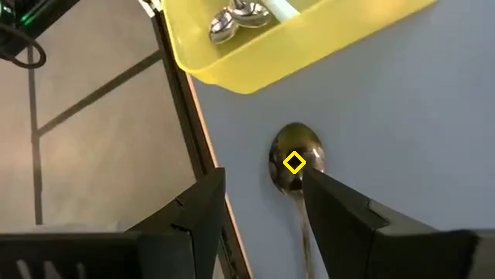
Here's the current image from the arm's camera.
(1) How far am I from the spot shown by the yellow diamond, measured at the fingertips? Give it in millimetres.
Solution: 62 mm
